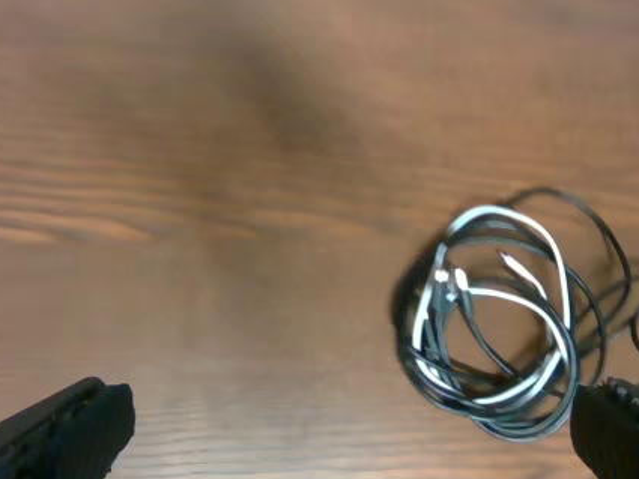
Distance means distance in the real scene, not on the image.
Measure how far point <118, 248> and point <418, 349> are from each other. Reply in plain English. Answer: I'd say 219 millimetres.
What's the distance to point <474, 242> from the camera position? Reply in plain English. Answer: Close to 381 millimetres.
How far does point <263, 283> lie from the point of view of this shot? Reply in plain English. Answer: The depth is 352 millimetres.
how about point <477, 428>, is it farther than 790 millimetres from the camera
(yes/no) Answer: No.
